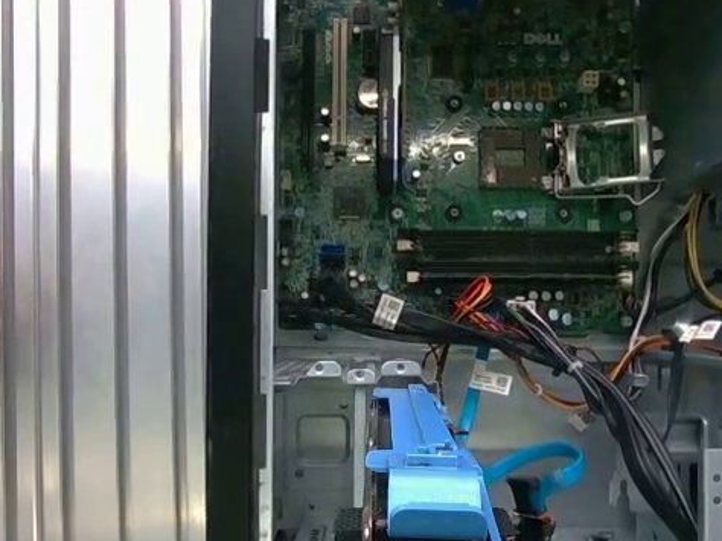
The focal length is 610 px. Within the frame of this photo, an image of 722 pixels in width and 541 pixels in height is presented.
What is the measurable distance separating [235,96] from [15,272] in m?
0.269

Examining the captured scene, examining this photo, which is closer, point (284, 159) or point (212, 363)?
point (212, 363)

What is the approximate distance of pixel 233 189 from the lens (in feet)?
0.841

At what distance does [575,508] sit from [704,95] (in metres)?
0.280

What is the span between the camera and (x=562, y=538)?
405mm

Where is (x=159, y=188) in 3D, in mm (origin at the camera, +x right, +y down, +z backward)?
(-143, -58, -436)

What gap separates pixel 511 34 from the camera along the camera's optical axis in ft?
1.384

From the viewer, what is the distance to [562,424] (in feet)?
1.367

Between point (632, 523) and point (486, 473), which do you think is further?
point (632, 523)

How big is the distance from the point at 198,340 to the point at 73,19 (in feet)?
0.809

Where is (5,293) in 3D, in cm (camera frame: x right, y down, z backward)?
(-25.1, 1.6, -43.2)

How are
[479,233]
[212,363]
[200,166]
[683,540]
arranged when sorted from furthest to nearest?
[200,166]
[479,233]
[683,540]
[212,363]

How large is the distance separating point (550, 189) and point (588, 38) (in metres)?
0.109

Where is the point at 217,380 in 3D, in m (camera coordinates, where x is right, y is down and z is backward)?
(-0.059, 0.046, -0.250)

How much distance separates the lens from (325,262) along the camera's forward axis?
0.406 m

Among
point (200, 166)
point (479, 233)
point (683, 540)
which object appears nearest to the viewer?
point (683, 540)

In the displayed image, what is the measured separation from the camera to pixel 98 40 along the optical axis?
1.455 feet

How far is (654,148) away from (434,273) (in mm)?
164

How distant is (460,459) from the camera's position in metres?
0.128

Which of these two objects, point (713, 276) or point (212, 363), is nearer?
point (212, 363)

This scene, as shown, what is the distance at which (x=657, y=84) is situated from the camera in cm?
39.9

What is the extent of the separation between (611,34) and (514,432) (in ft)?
0.936

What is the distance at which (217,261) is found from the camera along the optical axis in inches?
9.99
